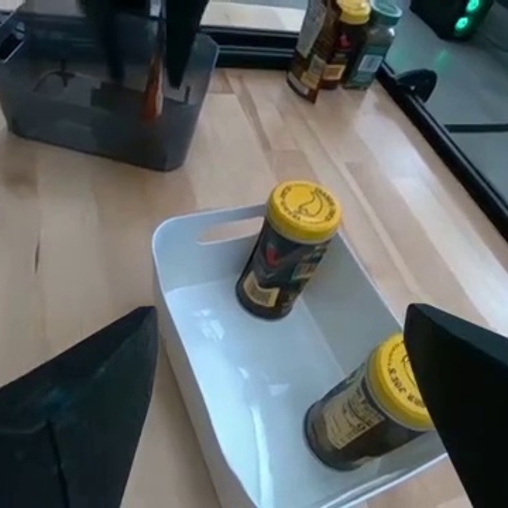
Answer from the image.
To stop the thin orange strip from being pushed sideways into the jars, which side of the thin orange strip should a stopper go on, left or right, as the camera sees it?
right
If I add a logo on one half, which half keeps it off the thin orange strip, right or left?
right
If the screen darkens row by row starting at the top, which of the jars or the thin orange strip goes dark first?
the thin orange strip
